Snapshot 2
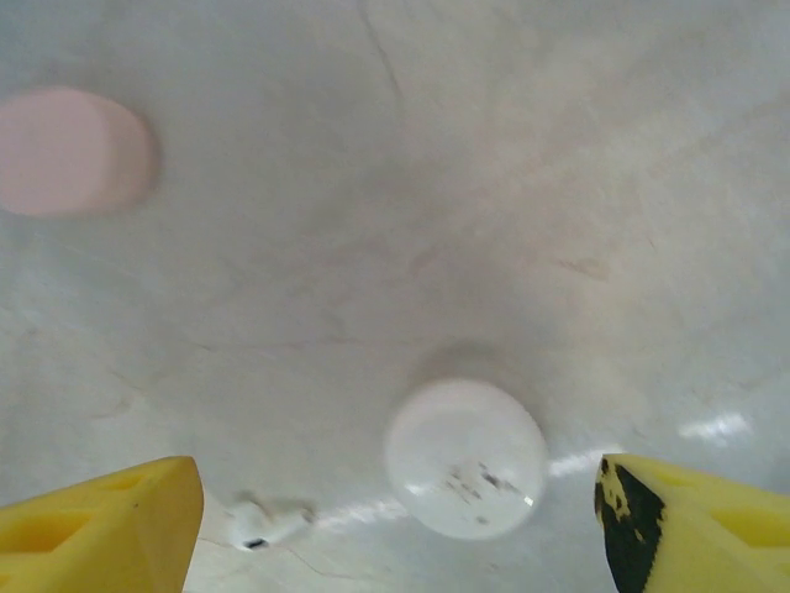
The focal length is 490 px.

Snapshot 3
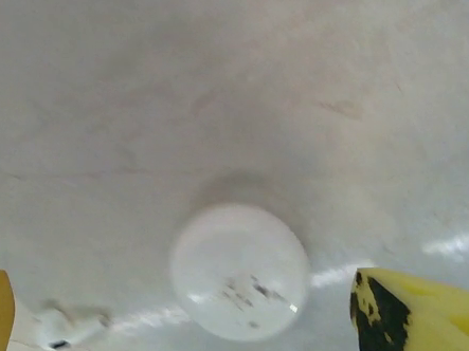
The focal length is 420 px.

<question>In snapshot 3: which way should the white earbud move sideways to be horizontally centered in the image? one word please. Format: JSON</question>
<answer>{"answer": "right"}</answer>
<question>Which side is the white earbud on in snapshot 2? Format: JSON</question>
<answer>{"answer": "left"}</answer>
